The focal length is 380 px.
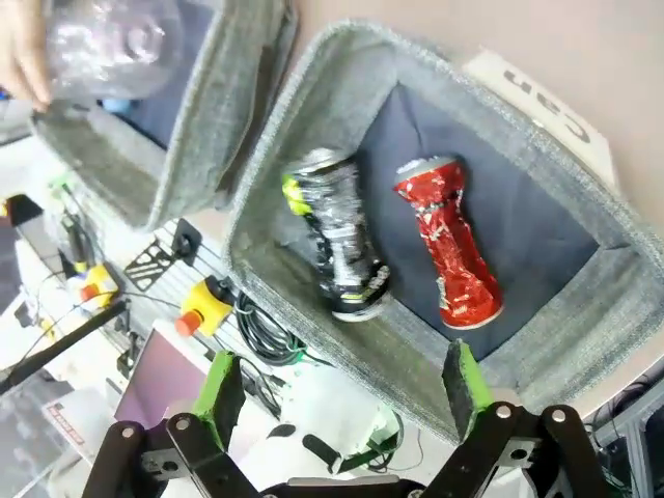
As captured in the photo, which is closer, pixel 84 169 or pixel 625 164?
pixel 625 164

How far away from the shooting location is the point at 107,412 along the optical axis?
0.860 meters

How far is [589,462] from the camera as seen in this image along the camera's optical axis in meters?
0.073

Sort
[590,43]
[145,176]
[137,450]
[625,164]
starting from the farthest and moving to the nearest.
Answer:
[145,176], [625,164], [590,43], [137,450]

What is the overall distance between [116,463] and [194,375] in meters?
0.684

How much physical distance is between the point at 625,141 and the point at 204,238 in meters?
0.600

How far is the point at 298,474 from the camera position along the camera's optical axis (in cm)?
42.9

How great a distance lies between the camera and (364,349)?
31.1cm

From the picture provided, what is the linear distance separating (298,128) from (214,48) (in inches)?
3.47

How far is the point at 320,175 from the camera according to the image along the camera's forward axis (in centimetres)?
28.2

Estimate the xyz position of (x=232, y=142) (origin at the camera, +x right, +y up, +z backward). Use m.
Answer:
(-0.079, 0.090, -0.284)

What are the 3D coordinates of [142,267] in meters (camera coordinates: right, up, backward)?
(-0.318, -0.018, -0.576)

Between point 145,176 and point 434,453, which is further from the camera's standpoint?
point 434,453

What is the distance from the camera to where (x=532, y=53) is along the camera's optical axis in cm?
21.3

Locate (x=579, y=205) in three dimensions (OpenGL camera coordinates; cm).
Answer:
(18.2, 3.7, -23.5)

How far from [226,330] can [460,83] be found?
62.4 centimetres

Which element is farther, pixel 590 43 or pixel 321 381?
pixel 321 381

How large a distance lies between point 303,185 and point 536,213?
0.180 m

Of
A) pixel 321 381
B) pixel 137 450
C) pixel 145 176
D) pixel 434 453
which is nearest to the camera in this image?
pixel 137 450

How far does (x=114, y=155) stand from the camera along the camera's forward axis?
0.367m

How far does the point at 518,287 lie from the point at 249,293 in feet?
0.725

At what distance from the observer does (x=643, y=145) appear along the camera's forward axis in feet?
0.658

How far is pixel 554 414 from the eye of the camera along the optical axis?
0.095 m
